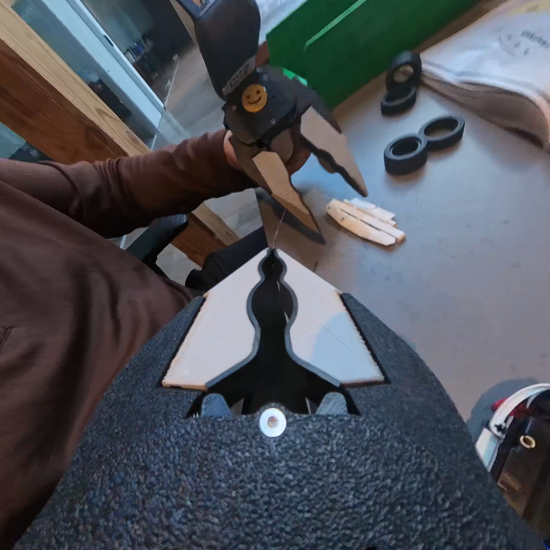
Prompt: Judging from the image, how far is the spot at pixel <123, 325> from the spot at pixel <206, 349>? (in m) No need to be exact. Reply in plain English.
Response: approx 0.26 m

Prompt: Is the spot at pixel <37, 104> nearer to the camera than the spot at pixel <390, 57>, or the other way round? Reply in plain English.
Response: That's the spot at pixel <390, 57>.

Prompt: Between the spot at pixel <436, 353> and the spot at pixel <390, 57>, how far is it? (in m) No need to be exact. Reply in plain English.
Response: Around 0.46 m, point to point.

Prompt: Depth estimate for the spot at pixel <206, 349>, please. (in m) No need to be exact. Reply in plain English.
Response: The depth is 0.07 m.

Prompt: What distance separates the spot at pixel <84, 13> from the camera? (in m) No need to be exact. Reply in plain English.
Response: Maybe 3.37 m.

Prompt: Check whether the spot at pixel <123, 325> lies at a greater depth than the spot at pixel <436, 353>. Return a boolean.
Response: true

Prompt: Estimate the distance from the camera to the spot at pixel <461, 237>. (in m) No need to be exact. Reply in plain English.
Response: 0.21 m, roughly.

